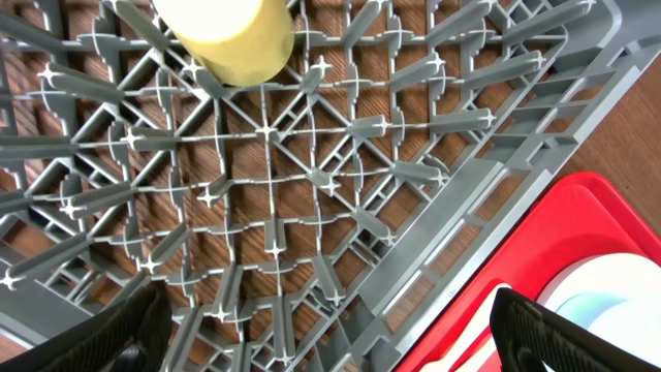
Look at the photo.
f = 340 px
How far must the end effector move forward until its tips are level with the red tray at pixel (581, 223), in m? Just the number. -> 0.235
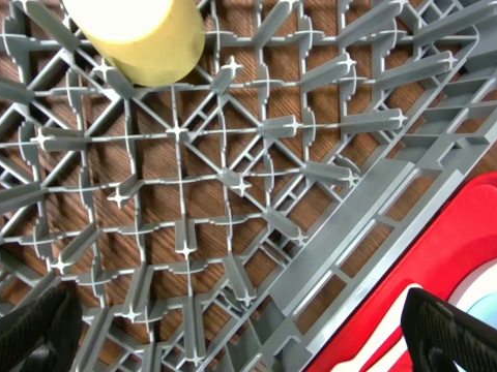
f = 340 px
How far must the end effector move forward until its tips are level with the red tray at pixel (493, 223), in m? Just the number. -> 0.235
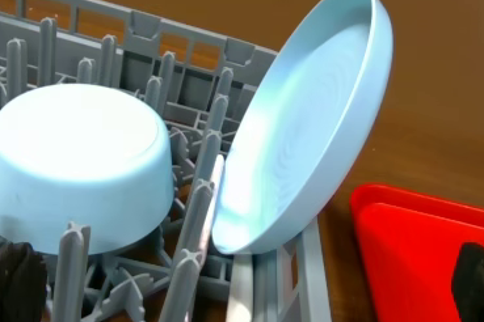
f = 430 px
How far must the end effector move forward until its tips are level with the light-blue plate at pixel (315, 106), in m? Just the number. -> 0.177
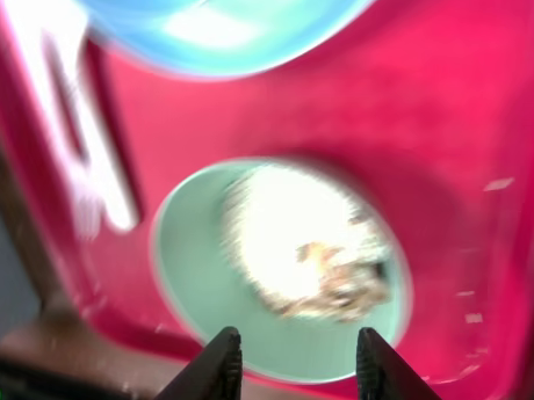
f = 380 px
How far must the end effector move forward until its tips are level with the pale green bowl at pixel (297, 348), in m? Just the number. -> 0.098
